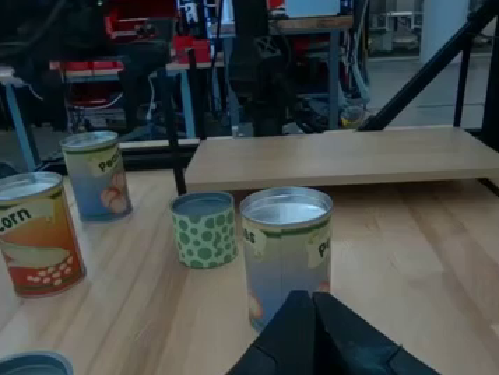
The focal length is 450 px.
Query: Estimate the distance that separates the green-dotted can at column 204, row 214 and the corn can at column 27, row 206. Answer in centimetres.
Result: 15.5 cm
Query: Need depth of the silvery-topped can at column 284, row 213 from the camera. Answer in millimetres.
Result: 305 mm
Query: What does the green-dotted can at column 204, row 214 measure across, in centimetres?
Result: 5.8 cm
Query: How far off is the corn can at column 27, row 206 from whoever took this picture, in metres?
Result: 0.390 m
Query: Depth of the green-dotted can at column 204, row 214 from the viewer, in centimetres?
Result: 44.3 cm
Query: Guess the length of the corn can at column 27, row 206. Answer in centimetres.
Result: 11.5 cm
